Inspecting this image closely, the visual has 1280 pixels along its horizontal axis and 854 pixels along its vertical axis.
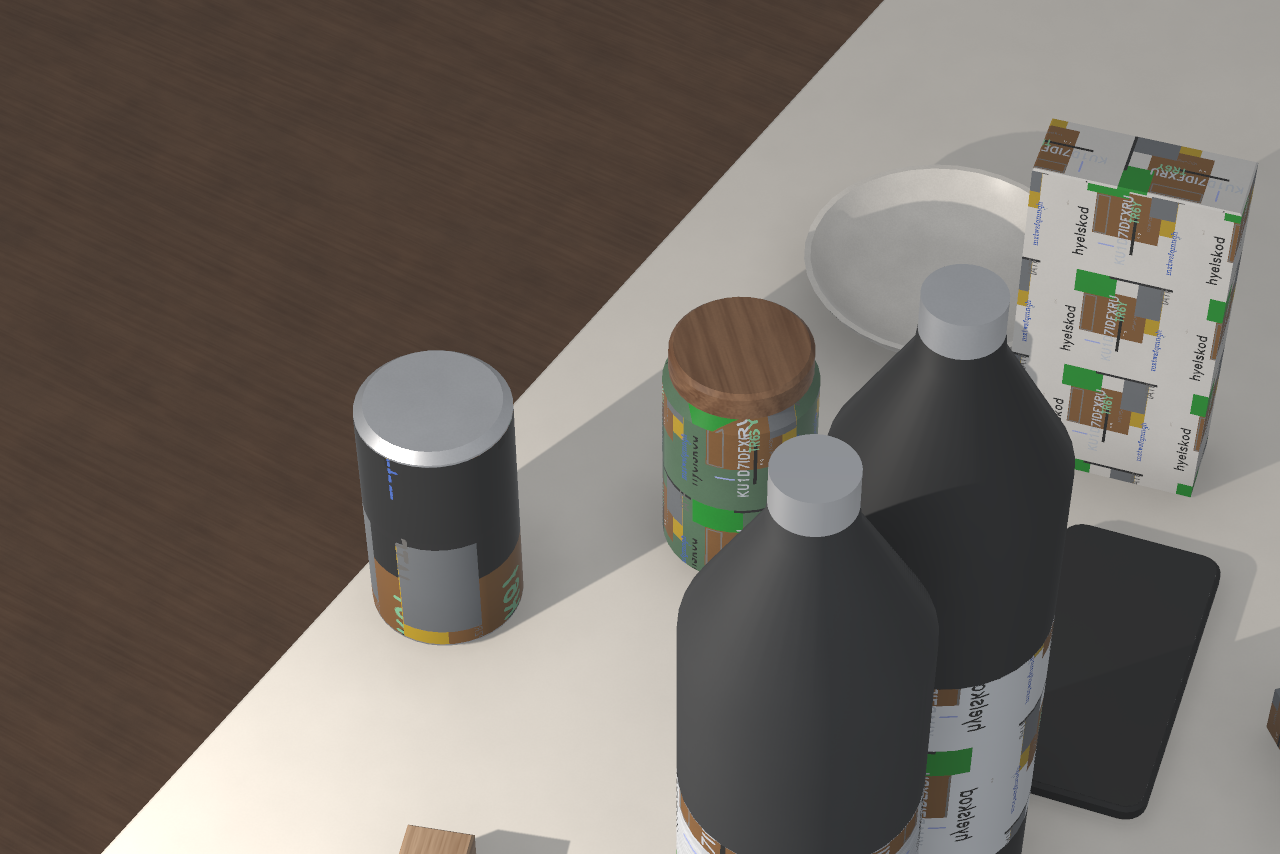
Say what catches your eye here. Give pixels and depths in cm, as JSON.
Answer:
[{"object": "box", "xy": [1130, 296], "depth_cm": 130.3}, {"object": "bottle", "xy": [804, 676], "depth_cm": 99.0}]

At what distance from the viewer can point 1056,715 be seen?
1282 mm

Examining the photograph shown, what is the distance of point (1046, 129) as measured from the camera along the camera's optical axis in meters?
1.55

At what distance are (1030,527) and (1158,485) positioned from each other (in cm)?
33.9

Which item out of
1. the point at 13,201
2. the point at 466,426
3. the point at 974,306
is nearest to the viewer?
the point at 974,306

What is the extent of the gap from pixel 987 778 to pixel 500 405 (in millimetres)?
255

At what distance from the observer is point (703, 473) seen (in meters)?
1.29

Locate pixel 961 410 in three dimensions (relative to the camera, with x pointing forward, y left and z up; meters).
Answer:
(1.033, -0.109, 0.006)

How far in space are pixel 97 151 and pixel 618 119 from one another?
499mm

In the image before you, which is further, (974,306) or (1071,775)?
(1071,775)

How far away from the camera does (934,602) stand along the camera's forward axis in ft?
3.51

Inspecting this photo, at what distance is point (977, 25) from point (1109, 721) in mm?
470

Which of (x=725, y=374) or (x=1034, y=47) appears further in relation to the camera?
(x=1034, y=47)

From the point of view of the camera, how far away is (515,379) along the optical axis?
2703 millimetres

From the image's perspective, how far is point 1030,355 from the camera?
134.8cm

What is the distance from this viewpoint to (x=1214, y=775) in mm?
1270

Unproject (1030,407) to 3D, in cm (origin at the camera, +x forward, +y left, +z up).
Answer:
(104.9, -13.4, 0.7)

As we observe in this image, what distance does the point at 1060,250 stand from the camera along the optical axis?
1299 mm
